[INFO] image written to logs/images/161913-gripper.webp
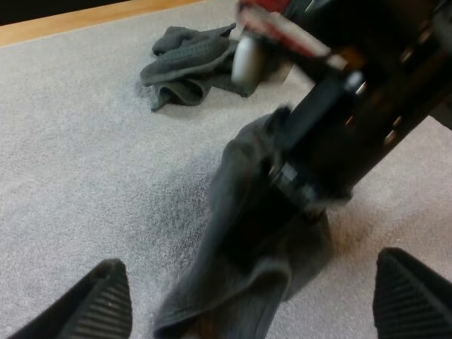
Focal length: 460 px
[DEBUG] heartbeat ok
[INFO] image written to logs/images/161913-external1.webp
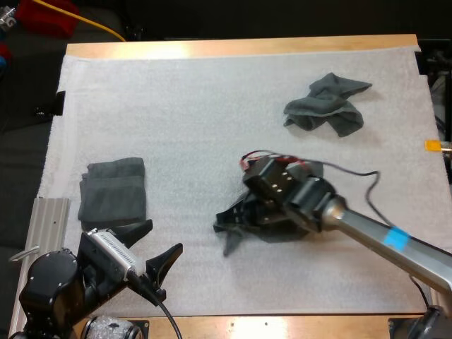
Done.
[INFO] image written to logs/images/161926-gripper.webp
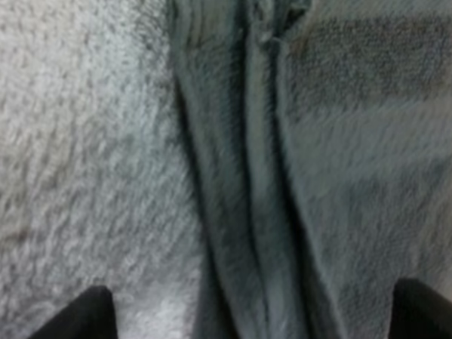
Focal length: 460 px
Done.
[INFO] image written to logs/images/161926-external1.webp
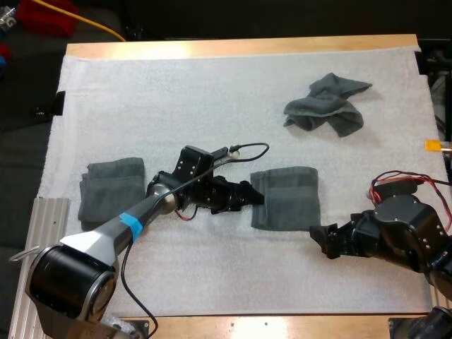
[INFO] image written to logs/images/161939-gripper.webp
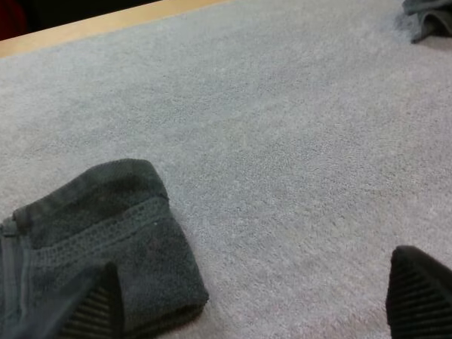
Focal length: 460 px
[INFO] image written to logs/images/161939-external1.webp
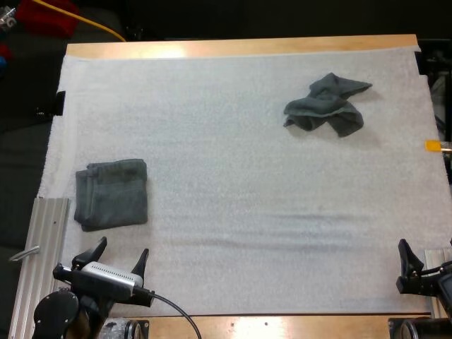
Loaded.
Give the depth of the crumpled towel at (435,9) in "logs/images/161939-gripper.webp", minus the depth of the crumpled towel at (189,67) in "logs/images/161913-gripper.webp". -8.3 cm
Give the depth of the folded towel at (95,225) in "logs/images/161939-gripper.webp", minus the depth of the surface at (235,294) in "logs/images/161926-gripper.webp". 21.9 cm
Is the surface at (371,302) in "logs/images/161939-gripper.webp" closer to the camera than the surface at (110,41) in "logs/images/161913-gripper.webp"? yep
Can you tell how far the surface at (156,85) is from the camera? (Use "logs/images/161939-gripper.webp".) ~54.1 cm
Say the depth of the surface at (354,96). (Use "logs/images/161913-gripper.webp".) ~23.6 cm
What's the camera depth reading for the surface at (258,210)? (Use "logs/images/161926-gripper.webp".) ~13.7 cm
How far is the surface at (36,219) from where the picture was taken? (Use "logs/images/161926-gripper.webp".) ~10.4 cm
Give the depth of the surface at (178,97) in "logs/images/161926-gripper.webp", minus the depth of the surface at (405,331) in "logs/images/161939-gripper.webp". 3.6 cm
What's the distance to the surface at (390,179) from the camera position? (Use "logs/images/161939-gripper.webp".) ~40.2 cm
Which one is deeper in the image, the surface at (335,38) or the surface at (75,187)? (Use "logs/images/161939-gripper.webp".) the surface at (335,38)
